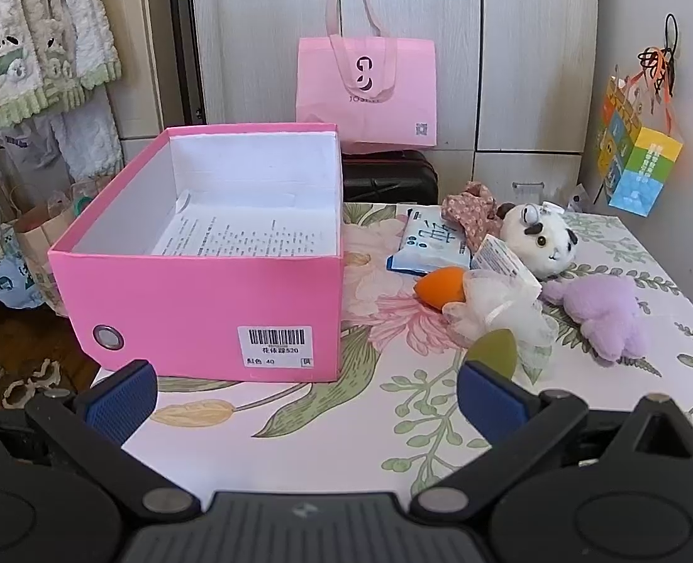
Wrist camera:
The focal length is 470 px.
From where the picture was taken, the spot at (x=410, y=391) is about 34 cm away.
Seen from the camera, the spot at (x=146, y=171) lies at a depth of 45 cm.
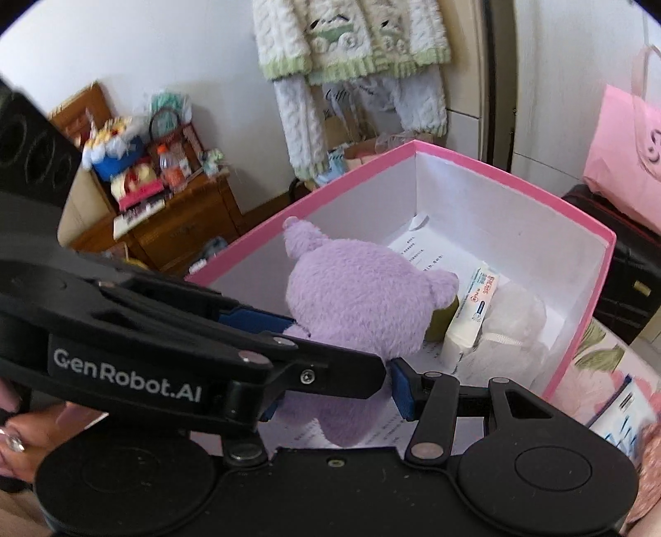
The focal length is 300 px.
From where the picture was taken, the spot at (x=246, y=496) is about 4 cm away.
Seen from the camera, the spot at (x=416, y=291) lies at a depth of 14 cm.
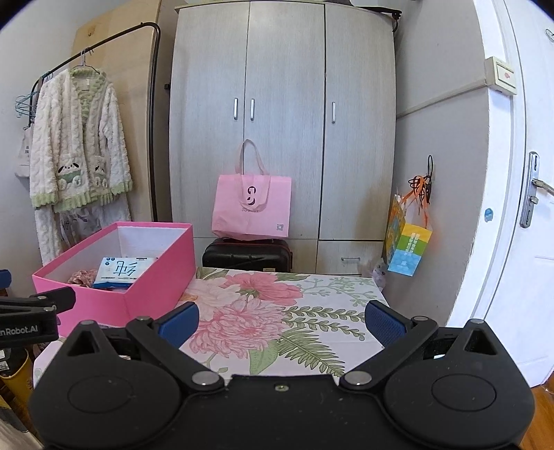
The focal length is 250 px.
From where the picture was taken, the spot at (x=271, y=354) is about 34 cm away.
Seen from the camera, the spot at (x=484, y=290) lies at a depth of 58 cm.
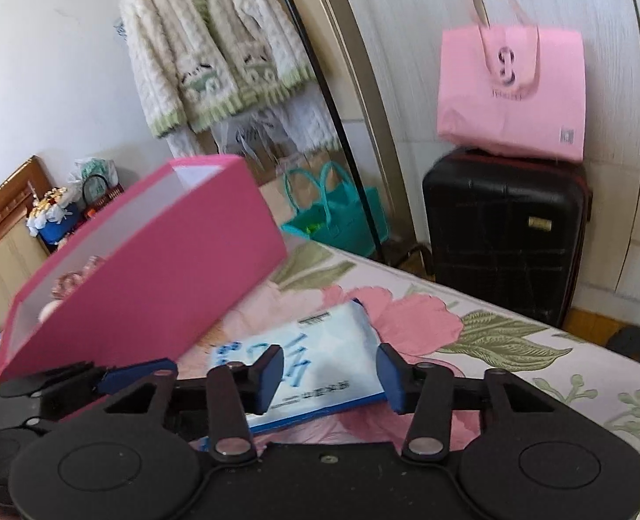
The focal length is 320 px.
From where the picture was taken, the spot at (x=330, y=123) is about 114 cm away.
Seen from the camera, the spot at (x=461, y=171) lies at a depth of 61 cm.
